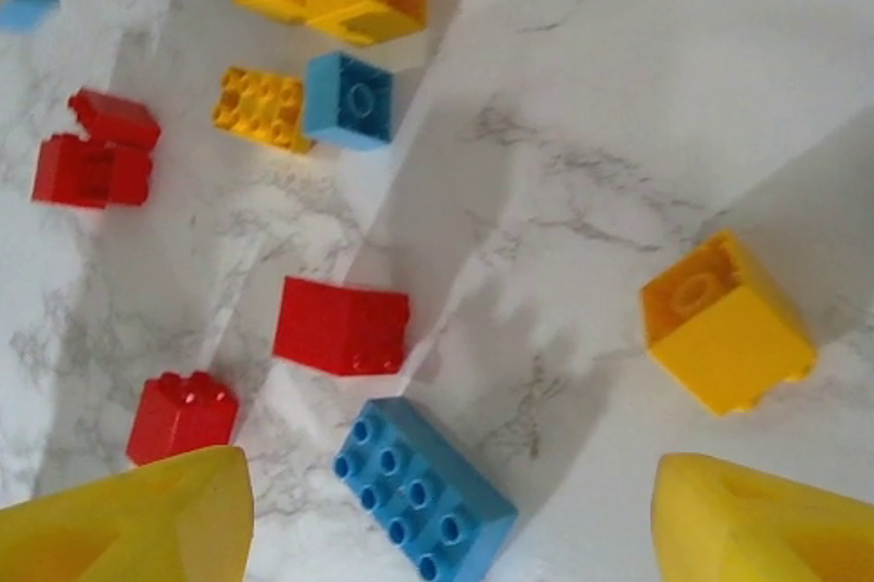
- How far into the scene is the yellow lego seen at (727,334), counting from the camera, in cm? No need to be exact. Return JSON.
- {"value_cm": 18}
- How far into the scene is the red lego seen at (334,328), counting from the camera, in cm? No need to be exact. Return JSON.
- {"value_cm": 25}
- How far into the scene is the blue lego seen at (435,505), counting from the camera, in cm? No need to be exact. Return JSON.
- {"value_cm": 23}
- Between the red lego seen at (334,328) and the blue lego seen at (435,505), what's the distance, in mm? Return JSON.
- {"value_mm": 69}
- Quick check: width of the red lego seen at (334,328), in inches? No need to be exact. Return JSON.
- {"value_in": 1}
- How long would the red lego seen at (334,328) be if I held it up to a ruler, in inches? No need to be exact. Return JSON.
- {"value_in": 2}
